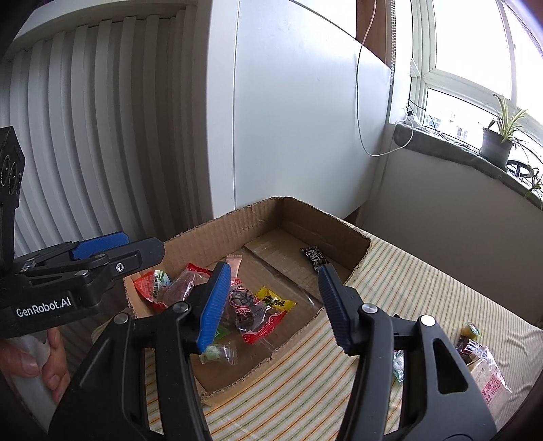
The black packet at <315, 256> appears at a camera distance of 27.5 centimeters.
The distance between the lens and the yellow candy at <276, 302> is 21.3 centimeters.
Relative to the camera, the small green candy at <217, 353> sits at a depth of 15.5 centimeters.
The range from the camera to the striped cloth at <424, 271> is 26.4 centimeters.
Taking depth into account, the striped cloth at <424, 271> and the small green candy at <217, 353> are 31.7 centimeters apart.
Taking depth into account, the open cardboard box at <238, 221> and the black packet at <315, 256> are 11.5 centimeters apart.
